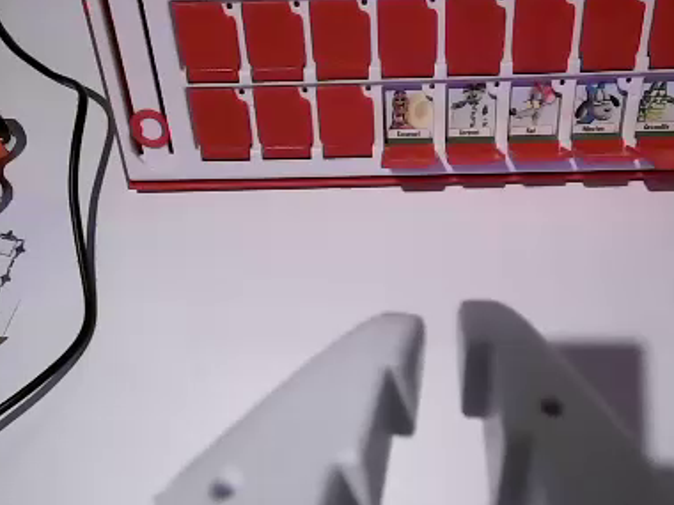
Input: The spot at <158, 397>: more than 17cm from the lens or not? Reply YES or NO.
Output: YES
Input: At what distance from the camera does the spot at <437, 291> appear?
Output: 30.5cm
Input: Guess how far the spot at <376, 123> is from the lens.
Output: 30.6cm
Input: Has the spot at <648, 323> got more than 16cm of space between it and the camera? Reply YES or NO.
Output: YES
